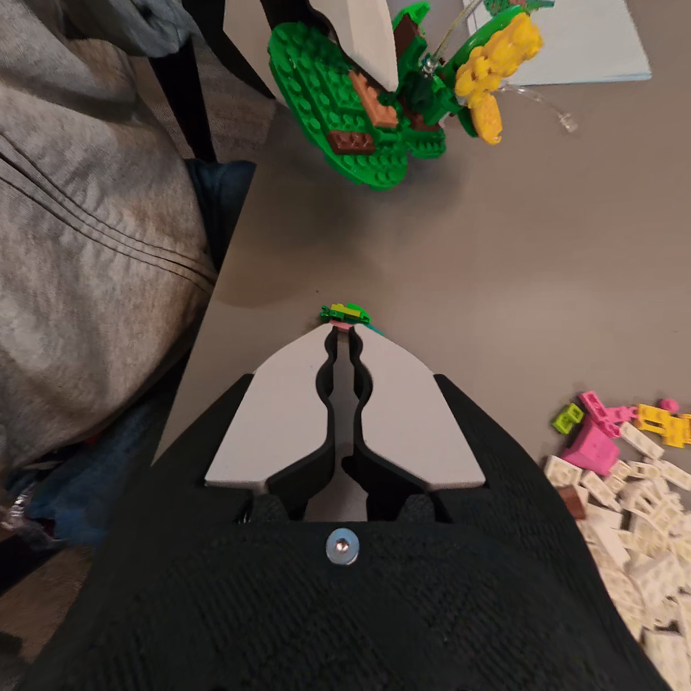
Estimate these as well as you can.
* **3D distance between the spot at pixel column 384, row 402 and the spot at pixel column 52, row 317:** 18.8 centimetres.
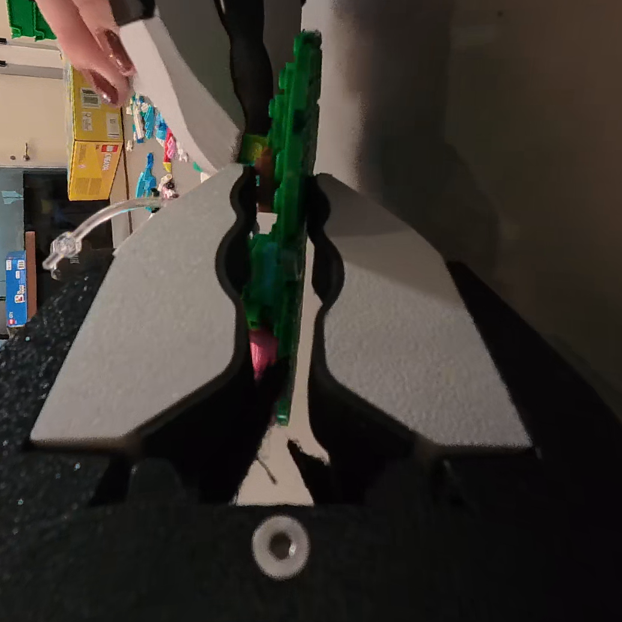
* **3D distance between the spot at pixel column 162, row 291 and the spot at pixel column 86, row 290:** 1.3 centimetres.
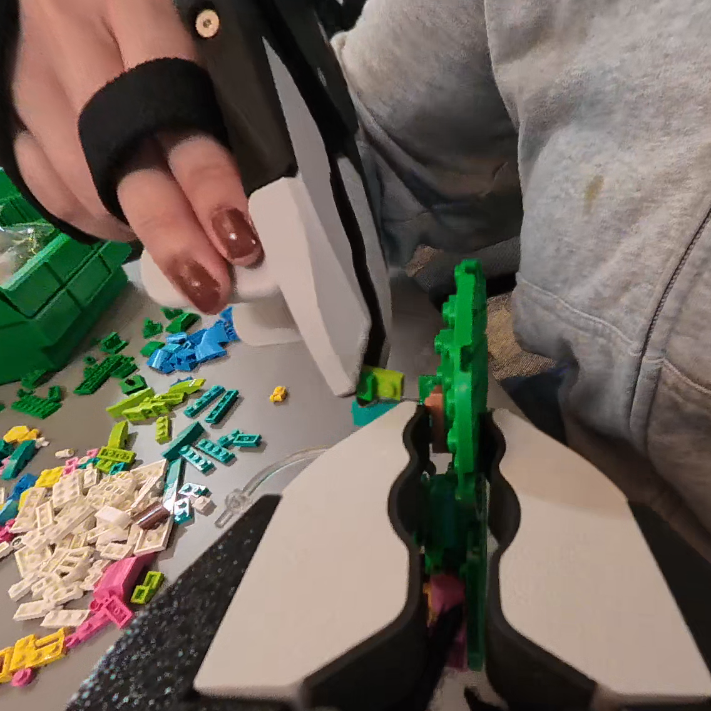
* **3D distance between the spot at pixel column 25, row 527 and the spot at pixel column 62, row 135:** 24.7 centimetres.
